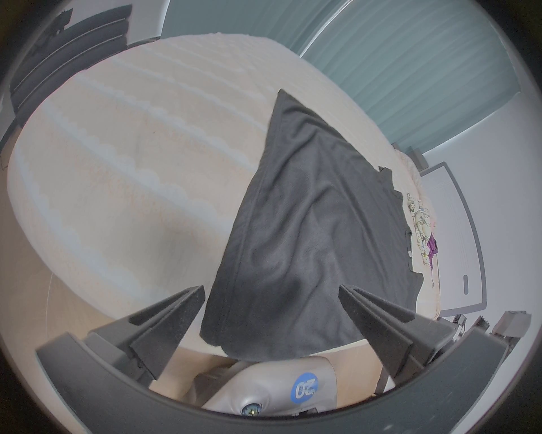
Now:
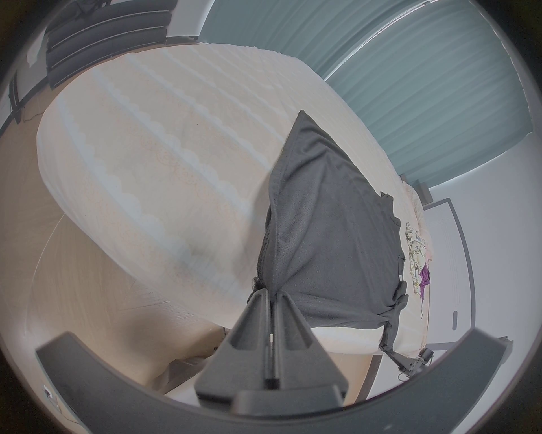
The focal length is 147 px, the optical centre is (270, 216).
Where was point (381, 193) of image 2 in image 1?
[379, 168]
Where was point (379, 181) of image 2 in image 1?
[375, 155]
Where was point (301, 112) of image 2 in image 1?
[281, 91]
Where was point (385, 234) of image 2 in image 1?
[390, 213]
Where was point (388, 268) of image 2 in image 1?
[397, 249]
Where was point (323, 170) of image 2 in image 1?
[317, 156]
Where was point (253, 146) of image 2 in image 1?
[228, 143]
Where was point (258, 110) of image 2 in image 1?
[228, 97]
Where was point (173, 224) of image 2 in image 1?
[145, 272]
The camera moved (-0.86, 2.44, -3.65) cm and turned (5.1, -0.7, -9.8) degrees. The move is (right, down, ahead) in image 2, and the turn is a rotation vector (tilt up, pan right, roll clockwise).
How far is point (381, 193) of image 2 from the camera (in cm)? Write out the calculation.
Same point in image 1: (379, 168)
Lens distortion: too large to triangulate
Estimated depth ≈ 48.0 cm
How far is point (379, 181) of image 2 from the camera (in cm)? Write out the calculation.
Same point in image 1: (375, 155)
Lens distortion: too large to triangulate
Estimated depth ≈ 54.5 cm
